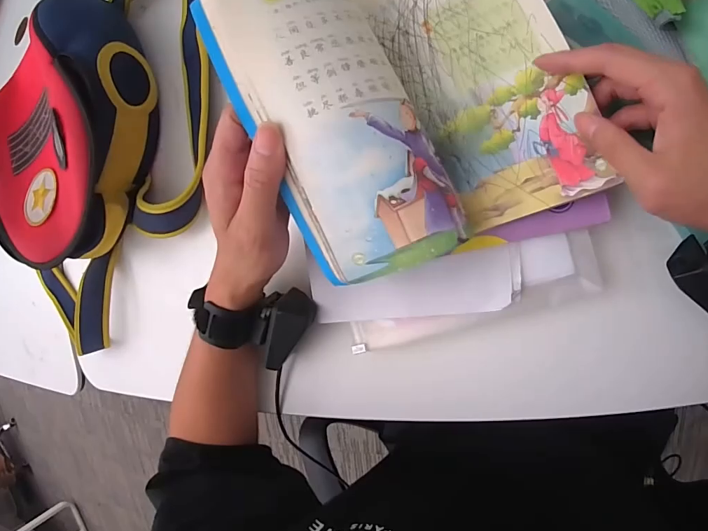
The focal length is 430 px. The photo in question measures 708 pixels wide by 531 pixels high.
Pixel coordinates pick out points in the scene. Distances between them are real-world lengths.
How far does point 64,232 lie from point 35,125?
0.575 ft

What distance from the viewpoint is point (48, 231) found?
0.367 meters

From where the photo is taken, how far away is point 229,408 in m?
0.341

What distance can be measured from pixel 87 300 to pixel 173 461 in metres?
0.216

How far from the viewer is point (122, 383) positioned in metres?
0.479

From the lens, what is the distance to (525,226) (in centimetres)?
25.9

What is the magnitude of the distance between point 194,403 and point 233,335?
0.083m

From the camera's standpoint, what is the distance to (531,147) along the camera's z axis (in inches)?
9.24

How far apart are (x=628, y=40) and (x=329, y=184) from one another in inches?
9.34

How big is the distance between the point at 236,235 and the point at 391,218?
0.090 meters

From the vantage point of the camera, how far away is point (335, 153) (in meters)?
0.226

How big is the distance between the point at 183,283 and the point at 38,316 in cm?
36.3

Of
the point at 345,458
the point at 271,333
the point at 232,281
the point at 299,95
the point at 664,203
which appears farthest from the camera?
the point at 345,458

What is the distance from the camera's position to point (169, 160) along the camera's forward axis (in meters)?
0.411

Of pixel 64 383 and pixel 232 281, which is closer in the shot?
pixel 232 281

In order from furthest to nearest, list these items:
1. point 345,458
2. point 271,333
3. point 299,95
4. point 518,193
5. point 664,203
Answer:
point 345,458
point 271,333
point 518,193
point 299,95
point 664,203

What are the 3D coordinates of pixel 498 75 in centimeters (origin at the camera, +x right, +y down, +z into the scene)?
(8.8, -12.0, 23.9)

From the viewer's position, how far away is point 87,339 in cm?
42.9

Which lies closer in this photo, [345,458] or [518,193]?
[518,193]

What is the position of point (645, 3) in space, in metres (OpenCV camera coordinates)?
(0.190, -0.179, 0.197)

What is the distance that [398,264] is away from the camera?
23.7 cm

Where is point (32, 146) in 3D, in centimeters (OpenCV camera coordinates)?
(-39.1, -14.7, 39.8)
